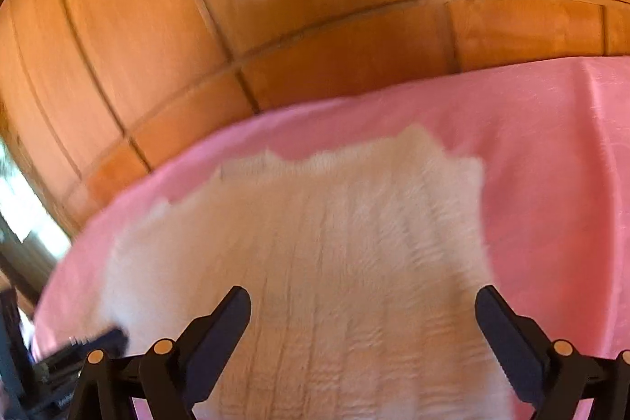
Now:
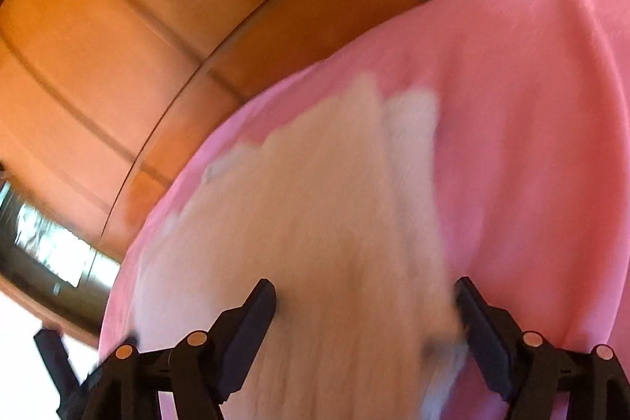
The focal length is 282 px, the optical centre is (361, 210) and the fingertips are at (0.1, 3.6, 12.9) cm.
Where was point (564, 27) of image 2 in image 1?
[577, 127]
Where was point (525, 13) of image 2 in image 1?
[549, 109]
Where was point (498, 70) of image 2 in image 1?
[527, 151]
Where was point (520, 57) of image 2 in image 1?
[543, 145]
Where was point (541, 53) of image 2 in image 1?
[559, 145]
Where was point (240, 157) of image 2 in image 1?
[270, 167]
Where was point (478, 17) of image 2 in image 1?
[509, 101]
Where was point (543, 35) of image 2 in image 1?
[560, 130]
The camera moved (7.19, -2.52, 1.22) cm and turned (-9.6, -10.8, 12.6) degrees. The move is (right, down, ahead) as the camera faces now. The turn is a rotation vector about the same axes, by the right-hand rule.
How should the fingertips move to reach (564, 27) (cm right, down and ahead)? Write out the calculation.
Match in image 1: (577, 127)
Lens distortion: too large to triangulate
Depth by eye ≈ 14.3 cm
Right of the camera ≈ 16.2 cm
Down from the camera ≈ -14.7 cm
Offset = (right, down, depth) − fingertips = (16.2, -14.7, 14.3) − (0.1, 3.6, 12.9) = (16.1, -18.3, 1.4) cm
Is that point where the fingertips would close? no
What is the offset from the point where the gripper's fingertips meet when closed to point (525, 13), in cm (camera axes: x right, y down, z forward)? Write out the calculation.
Match in image 1: (549, 109)
Lens distortion: large, but it mostly cancels out here
Corrected for the turn = (549, 109) rotated by (9.6, 10.8, -12.6) degrees = (622, -29)
Shift in x = 622 − 525 = 97 px
Pixels from centre = 622 − 361 = 261 px
Depth = (focal length × move right − pixels from centre × move ahead) / shift = (282 × 7.19 − 261 × 1.22) / 97 = (2027.58 − 318.42) / 97 = 1709.16 / 97 = 17.6 cm
Right of the camera ≈ 15.1 cm
Down from the camera ≈ -18.1 cm
Offset = (right, down, depth) − fingertips = (15.1, -18.1, 17.6) − (0.1, 3.6, 12.9) = (15.0, -21.7, 4.7) cm
Is that point where the fingertips would close? no
